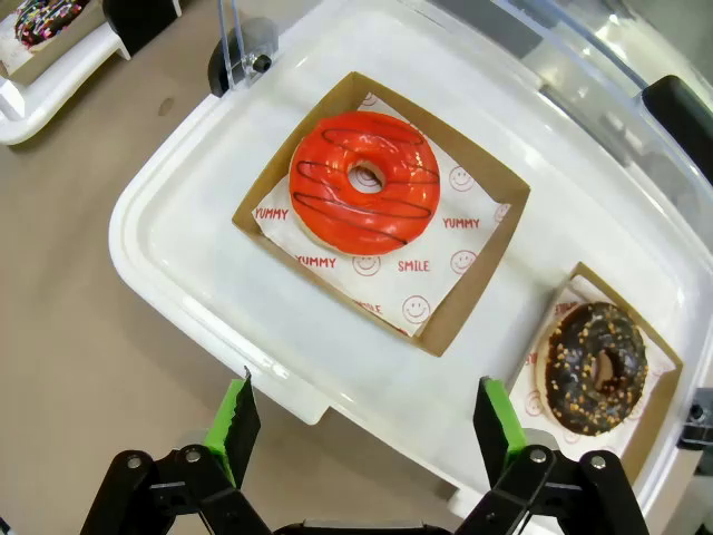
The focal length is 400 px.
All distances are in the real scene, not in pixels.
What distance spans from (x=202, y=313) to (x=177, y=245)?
0.166 feet

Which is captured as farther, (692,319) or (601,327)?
(692,319)

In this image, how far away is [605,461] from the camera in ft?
0.271

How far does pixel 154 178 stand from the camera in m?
0.226

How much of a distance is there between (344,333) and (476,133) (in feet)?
0.581

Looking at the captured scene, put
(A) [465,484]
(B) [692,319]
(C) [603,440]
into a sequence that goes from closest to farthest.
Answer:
(A) [465,484], (C) [603,440], (B) [692,319]

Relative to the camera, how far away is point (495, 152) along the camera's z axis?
0.924 feet

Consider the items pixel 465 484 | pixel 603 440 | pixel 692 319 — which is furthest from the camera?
pixel 692 319

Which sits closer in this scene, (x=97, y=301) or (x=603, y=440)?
(x=97, y=301)

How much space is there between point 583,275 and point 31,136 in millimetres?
442

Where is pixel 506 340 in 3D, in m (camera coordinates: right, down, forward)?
(0.102, 0.043, 0.261)

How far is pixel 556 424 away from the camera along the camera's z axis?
248 millimetres

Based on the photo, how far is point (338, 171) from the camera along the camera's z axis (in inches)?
8.82

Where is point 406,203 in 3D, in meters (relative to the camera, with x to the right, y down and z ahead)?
(0.028, -0.043, 0.229)

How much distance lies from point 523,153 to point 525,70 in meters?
0.070

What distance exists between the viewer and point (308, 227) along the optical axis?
0.746 feet

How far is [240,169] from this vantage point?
25.2cm

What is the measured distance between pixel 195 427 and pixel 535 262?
0.259 m

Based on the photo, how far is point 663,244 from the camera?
29.4cm

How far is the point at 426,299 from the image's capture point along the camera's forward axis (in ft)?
0.843

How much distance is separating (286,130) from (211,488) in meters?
0.235

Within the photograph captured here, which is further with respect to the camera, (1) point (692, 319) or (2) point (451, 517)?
(1) point (692, 319)

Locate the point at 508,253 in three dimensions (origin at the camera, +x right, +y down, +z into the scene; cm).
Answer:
(10.7, -1.7, 27.0)
